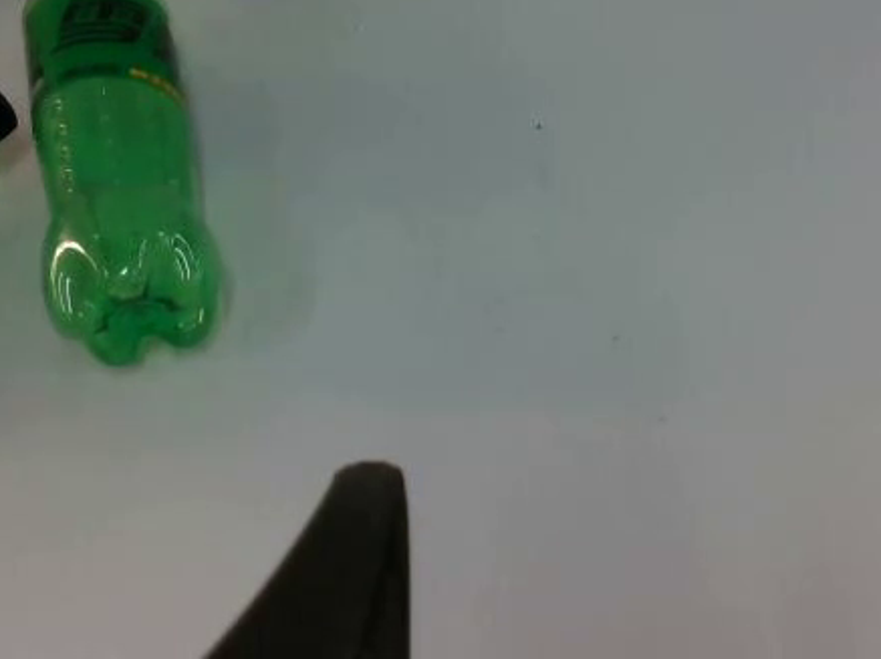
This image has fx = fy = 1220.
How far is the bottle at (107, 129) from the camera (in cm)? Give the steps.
True size ≈ 5.5 cm
Endpoints: (38, 143), (186, 114)
Size in pixels = sqrt((186 - 38)^2 + (143 - 114)^2) = 151 px
Distance = focal length * true size / size in pixels = 1220 * 5.5 / 151 = 44.4 cm
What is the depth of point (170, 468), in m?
0.428
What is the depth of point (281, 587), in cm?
9.0
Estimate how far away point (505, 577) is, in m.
0.400
